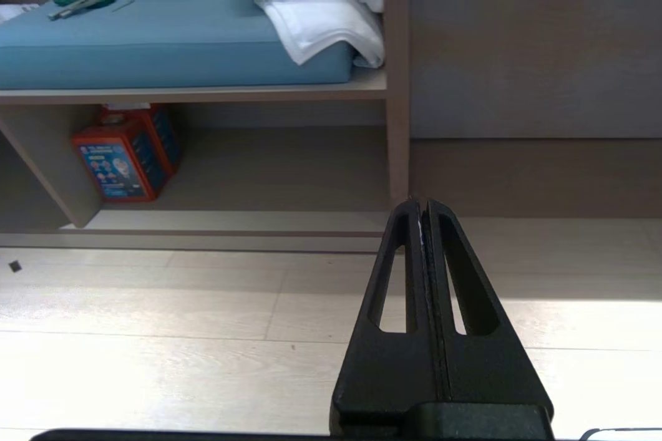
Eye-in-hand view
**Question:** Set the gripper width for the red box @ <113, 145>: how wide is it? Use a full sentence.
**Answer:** The red box @ <113, 145> has a width of 16.9 centimetres.

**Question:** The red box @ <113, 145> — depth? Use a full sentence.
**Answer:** Along the camera's viewing axis, the red box @ <113, 145> is 96.3 centimetres out.

